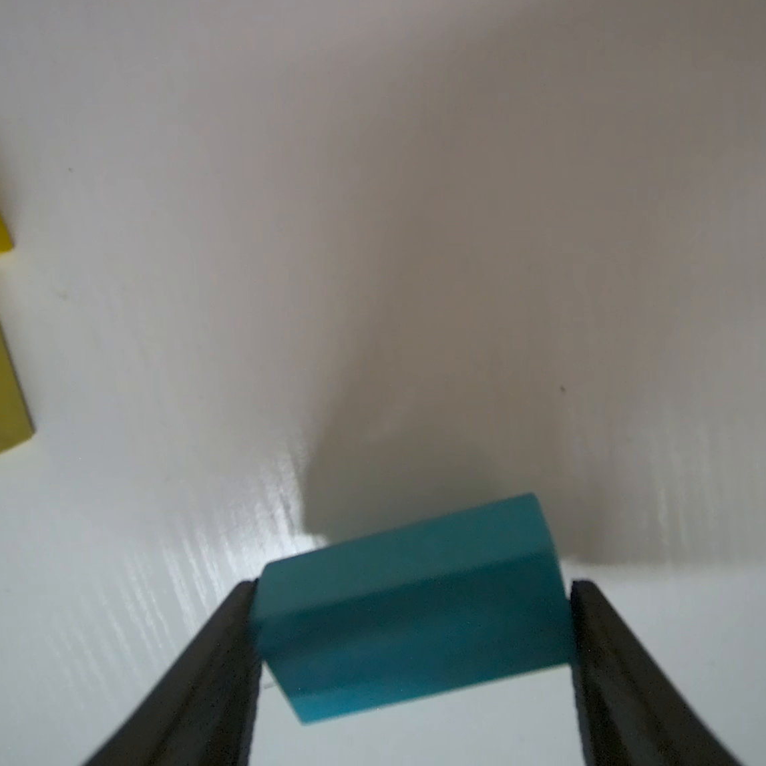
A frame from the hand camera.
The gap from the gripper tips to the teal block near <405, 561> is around 16 mm.
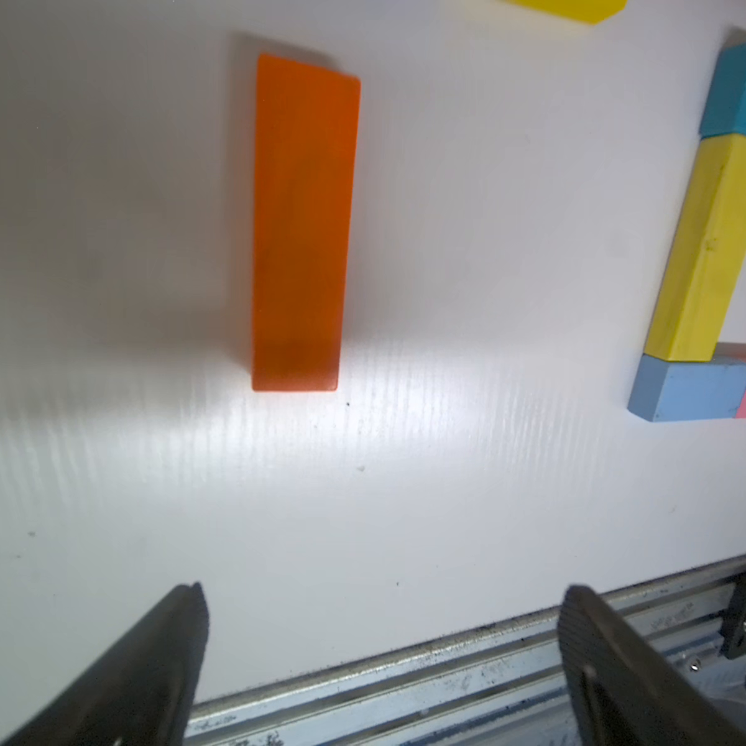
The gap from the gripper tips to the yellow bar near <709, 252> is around 189 mm.
